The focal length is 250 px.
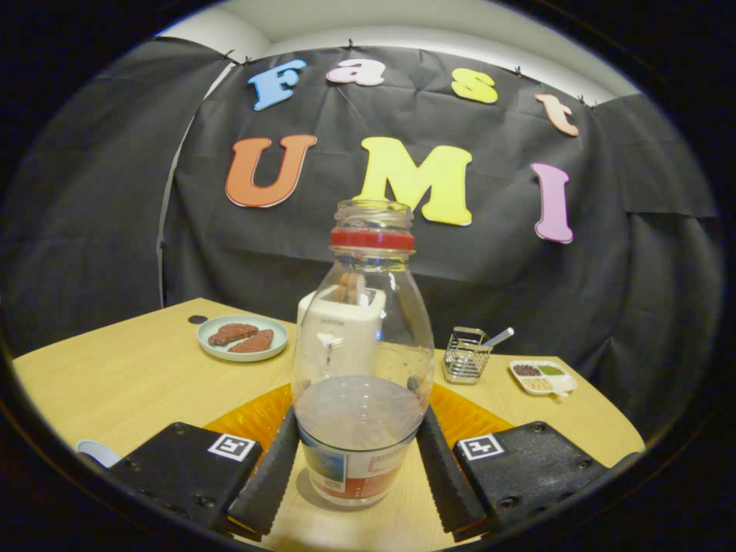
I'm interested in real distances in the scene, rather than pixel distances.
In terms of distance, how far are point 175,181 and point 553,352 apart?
158.4cm

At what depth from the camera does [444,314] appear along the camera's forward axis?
656mm

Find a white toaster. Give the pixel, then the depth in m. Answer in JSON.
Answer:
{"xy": [336, 330], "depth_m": 0.086}

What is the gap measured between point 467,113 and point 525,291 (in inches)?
27.20

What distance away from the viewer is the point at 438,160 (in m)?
0.65

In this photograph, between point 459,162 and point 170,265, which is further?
point 170,265

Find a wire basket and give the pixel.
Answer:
(466, 356)

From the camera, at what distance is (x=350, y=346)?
84 mm

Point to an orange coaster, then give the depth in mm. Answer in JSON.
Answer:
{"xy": [251, 420], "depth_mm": 86}

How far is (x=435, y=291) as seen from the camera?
0.65 m

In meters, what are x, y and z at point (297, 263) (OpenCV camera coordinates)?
(-0.203, -0.043, 0.709)

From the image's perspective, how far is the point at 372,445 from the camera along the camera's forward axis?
0.263 ft

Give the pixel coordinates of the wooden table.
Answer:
[129,376]

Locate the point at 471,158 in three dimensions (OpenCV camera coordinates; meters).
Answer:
(0.313, -0.409, 0.636)

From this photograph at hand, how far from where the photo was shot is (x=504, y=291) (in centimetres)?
63.7

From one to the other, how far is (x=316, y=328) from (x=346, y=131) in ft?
2.67

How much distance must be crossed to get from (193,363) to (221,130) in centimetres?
98.1

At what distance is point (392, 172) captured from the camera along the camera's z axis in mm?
664

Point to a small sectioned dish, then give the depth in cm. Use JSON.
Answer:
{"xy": [541, 376], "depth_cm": 40.2}

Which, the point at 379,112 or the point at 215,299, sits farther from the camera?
the point at 215,299

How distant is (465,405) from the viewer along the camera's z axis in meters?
0.10

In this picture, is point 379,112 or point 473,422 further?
point 379,112

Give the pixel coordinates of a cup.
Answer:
[94,452]
